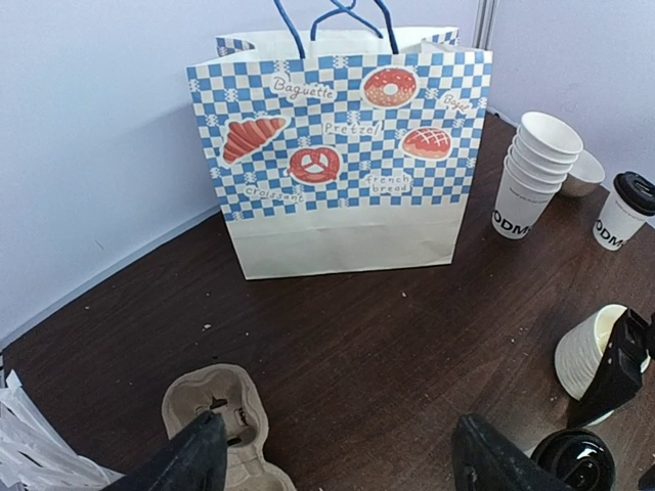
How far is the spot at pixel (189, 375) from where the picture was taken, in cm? I'd estimate 32.1 centimeters.
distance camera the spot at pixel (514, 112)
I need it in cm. Its depth is about 72.3 centimeters.
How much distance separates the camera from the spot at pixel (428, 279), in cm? 44.1 centimeters from the camera.
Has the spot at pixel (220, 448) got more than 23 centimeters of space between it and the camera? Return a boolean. False
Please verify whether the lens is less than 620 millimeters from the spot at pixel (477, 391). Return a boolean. True
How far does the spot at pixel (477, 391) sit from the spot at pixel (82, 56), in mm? Approximately 604 millimeters.
